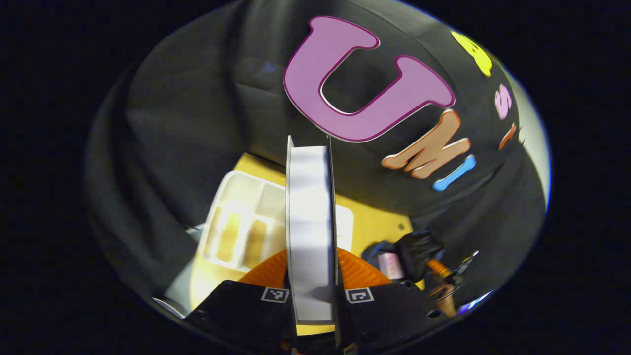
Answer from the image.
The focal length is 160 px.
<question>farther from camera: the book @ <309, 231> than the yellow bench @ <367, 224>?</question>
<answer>No</answer>
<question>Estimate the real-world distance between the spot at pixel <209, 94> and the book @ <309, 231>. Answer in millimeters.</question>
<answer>Roughly 398 mm in a straight line.</answer>
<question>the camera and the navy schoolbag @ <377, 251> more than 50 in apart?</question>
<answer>No</answer>
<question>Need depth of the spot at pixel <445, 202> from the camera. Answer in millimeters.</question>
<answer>I'd say 761 mm.</answer>
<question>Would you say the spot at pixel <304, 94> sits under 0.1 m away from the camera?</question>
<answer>No</answer>
